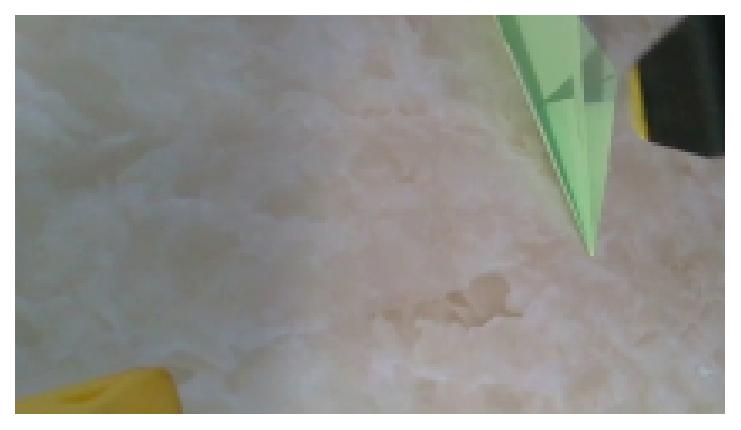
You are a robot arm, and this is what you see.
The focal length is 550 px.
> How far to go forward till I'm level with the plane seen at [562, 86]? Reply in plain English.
For the fingertips to be even with the plane seen at [562, 86], the arm must advance 27.5 cm.
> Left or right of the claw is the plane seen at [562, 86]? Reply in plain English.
To reach the plane seen at [562, 86], the hand has to go right.
